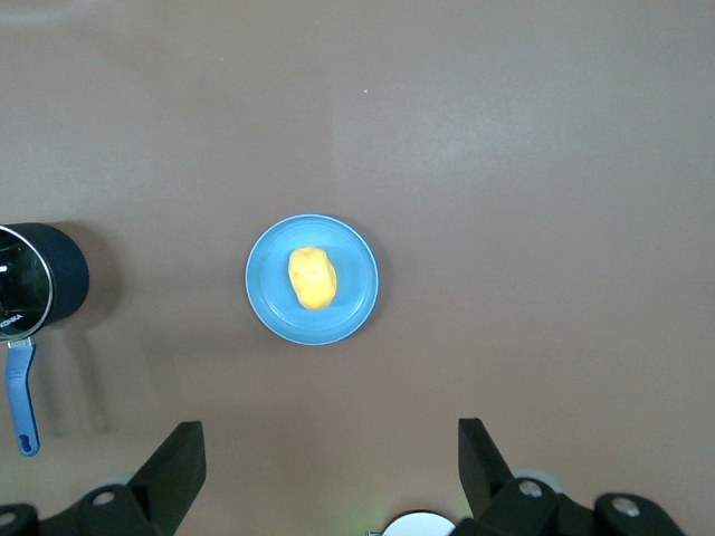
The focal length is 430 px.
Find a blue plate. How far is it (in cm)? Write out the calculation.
Pixel: (298, 324)
Opposite edges: (246, 279), (378, 279)
Size in the image = 378 - 246 = 132 px
Real size ≈ 19.5 cm
Distance from the camera = focal length * real size / size in the image = 430 * 19.5 / 132 = 63.5 cm
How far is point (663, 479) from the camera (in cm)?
68.6
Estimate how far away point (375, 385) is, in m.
0.682
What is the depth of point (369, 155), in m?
0.620
